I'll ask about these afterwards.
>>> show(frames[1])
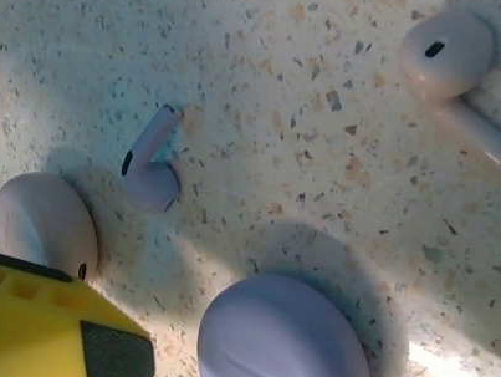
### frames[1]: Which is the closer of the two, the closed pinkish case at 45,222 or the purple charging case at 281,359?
purple charging case

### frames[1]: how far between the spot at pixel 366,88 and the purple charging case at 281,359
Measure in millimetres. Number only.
62

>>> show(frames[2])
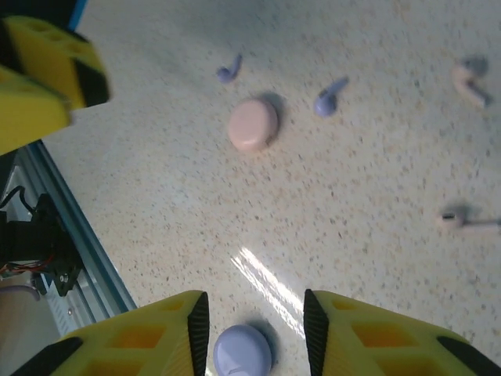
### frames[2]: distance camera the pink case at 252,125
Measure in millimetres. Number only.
268

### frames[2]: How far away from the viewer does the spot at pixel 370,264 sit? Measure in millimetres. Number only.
216

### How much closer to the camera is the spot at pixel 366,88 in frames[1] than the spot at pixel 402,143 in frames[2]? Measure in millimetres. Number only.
108

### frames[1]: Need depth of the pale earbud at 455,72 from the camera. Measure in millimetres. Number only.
80

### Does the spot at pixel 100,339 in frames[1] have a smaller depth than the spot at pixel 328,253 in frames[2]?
yes

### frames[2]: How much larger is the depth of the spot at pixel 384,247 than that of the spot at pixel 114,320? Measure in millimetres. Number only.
142

